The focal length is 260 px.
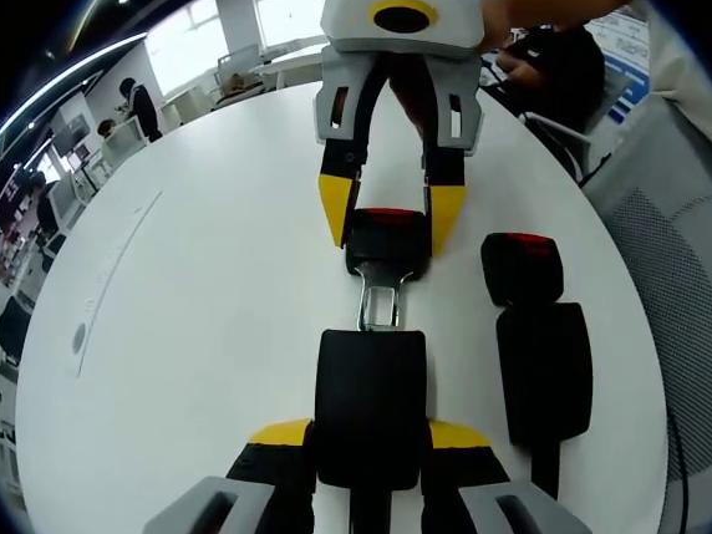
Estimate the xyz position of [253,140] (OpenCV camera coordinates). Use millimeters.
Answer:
(-156, -197, 347)

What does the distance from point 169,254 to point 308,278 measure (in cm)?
16.6

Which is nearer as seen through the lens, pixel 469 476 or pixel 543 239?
pixel 469 476

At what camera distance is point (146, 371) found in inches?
5.84

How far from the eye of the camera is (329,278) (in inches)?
7.00

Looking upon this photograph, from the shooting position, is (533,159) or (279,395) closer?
(279,395)

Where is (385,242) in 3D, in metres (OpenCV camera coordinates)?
(0.018, -0.016, 0.163)

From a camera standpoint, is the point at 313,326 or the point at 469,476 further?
the point at 313,326

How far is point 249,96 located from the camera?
186.8cm

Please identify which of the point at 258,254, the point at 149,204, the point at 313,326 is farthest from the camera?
the point at 149,204

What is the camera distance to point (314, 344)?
150 millimetres

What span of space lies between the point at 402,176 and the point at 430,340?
16.1 centimetres

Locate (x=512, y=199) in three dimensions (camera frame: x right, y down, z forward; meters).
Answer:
(0.143, -0.066, 0.208)

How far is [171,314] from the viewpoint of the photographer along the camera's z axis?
178 mm

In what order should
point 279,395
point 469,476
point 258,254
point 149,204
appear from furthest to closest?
point 149,204, point 258,254, point 279,395, point 469,476

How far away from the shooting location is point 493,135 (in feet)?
0.948

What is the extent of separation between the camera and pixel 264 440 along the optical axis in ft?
0.252

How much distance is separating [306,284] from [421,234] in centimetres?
8.3

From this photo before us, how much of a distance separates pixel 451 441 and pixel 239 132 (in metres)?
0.495

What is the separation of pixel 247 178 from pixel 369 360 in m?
0.261

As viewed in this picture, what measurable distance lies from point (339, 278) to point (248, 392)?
0.313 ft

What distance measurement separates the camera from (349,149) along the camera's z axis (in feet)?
0.487

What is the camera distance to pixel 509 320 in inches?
4.70
